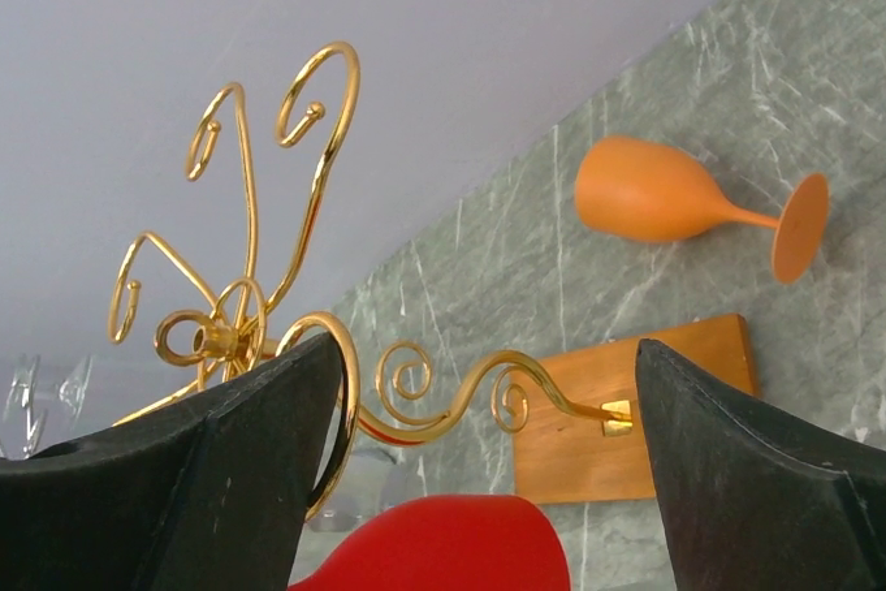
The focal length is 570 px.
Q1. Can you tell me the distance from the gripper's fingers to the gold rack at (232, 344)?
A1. 14.0 cm.

